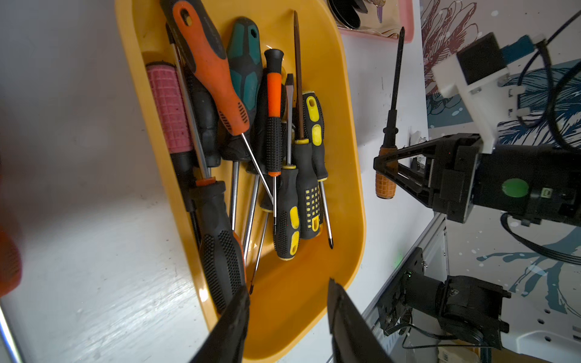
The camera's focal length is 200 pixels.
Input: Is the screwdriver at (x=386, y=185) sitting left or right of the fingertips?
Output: right
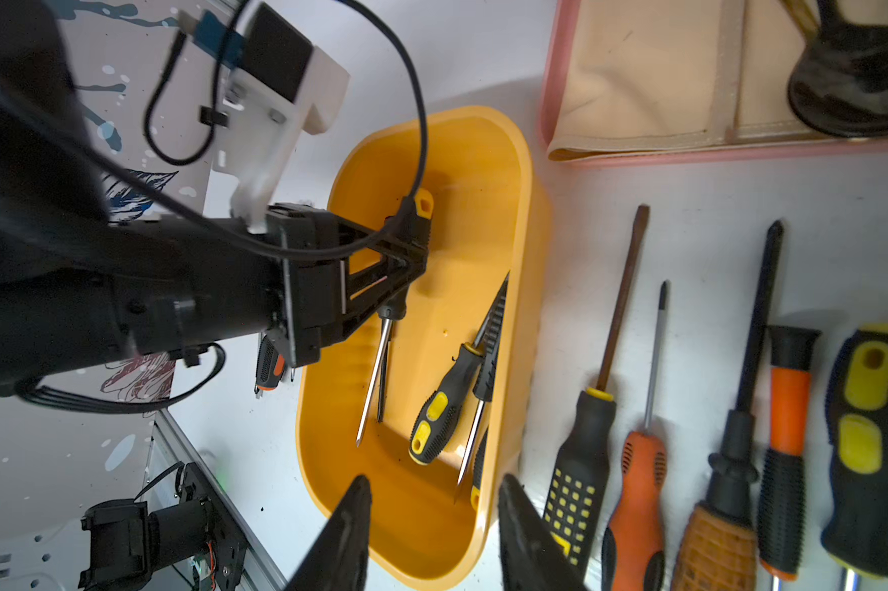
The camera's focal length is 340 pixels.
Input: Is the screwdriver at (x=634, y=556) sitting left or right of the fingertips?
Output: right
